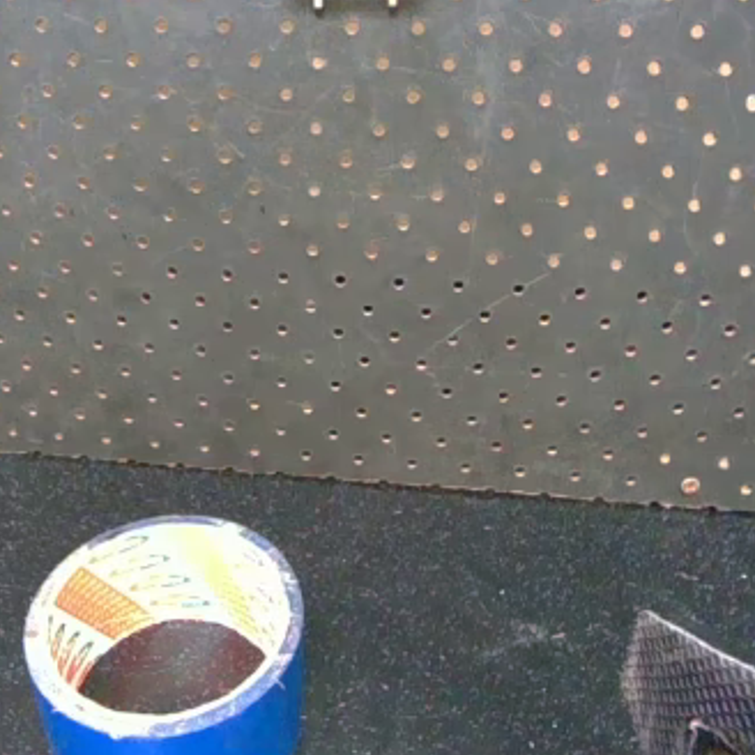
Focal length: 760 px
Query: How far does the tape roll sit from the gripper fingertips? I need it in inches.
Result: 8.2
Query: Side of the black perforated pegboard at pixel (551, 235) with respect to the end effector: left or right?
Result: right
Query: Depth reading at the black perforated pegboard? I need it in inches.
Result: 12.2
